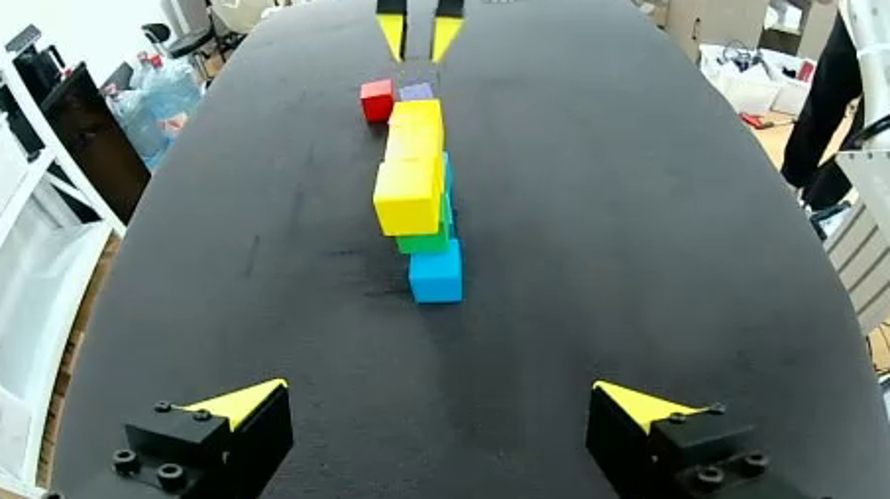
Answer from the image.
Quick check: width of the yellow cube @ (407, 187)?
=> approximately 1.4 inches
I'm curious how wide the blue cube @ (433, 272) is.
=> approximately 1.2 inches
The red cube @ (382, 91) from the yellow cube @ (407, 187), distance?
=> approximately 8.4 inches
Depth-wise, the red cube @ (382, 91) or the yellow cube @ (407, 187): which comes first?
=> the yellow cube
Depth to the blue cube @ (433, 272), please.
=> approximately 9.8 inches
